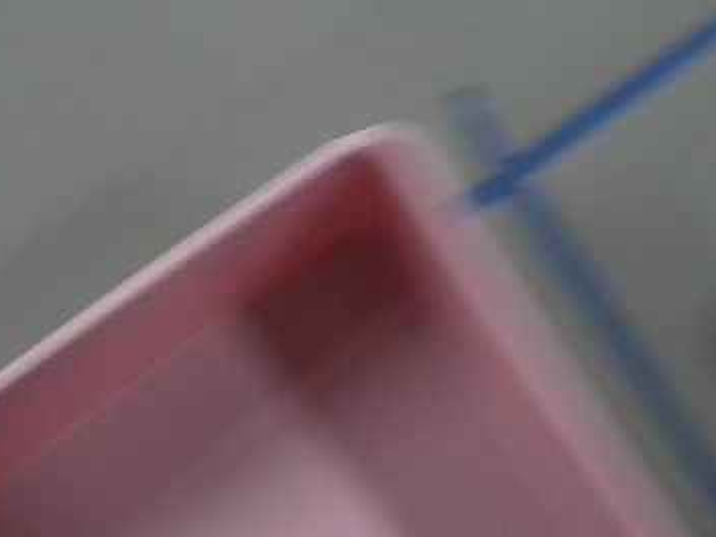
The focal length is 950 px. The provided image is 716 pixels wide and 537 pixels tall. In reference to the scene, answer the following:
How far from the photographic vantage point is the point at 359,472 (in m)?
0.35

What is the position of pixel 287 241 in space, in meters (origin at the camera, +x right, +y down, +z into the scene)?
(-0.023, -0.009, 0.313)

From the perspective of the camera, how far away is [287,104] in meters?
0.36

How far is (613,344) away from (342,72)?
0.14 meters

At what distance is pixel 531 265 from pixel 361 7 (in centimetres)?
11.8

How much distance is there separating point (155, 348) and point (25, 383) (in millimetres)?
71

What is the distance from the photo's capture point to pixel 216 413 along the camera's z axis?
0.35 meters

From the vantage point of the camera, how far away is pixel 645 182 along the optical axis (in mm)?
354

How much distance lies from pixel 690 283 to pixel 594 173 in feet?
0.18

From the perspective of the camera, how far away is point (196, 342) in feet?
1.15

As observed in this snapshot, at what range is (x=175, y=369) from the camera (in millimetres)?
352

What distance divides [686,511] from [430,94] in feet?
0.60

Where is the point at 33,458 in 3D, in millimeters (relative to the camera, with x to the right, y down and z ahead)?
(-118, 69, 351)

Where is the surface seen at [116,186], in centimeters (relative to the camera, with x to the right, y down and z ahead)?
(-9.1, -3.1, 36.2)

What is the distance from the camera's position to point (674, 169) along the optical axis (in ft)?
1.16

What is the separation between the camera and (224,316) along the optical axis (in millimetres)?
351

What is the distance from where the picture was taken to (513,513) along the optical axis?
13.49 inches

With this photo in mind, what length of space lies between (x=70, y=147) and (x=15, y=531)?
0.471 ft
